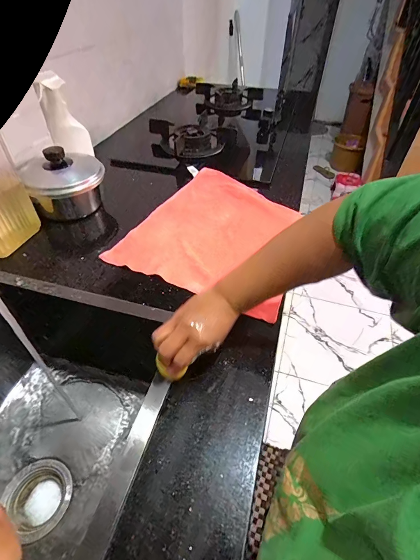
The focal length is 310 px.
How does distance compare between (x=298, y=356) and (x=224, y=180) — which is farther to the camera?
(x=298, y=356)

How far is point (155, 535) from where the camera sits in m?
0.292

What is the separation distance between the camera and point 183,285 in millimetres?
518

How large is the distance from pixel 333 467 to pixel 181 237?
1.516ft

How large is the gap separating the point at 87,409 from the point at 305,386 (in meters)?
1.011

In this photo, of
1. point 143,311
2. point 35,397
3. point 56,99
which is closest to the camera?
point 143,311

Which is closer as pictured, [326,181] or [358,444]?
[358,444]

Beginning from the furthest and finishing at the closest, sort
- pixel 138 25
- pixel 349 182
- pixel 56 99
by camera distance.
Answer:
1. pixel 349 182
2. pixel 138 25
3. pixel 56 99

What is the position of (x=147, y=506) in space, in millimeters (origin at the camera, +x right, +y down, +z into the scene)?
(-63, 227, 307)

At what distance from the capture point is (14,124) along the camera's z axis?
649mm

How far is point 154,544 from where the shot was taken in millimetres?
287

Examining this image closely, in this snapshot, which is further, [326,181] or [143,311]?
[326,181]

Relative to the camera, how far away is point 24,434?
0.546 m

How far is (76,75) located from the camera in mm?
1028

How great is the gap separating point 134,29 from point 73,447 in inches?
57.51

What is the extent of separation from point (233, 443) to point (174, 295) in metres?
0.244

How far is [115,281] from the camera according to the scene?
1.739 feet

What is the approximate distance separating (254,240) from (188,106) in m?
1.186

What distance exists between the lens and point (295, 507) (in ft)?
0.835

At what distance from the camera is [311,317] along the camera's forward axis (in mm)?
1542

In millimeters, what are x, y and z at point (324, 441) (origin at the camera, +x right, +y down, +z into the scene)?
(98, 138, 262)

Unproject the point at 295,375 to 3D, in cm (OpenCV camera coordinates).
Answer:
(38.1, 42.3, 135.8)

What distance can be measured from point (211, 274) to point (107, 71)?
0.922 metres
